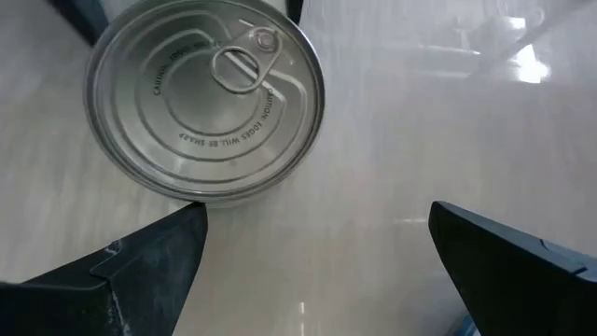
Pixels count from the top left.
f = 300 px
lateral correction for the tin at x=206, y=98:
left
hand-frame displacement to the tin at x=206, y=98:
left: 45 mm / up: 40 mm / forward: 21 mm
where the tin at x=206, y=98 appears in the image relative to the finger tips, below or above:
above
